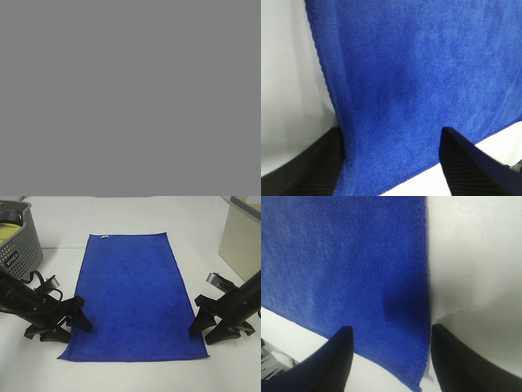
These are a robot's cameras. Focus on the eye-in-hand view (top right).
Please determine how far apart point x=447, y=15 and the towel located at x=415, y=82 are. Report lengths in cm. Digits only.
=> 5.3
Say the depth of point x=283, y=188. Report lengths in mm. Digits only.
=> 62
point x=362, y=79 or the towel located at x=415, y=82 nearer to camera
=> point x=362, y=79
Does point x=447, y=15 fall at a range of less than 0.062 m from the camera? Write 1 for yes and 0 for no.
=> 0
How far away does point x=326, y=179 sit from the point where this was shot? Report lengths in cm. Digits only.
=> 9.3
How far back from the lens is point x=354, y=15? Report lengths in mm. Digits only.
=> 105
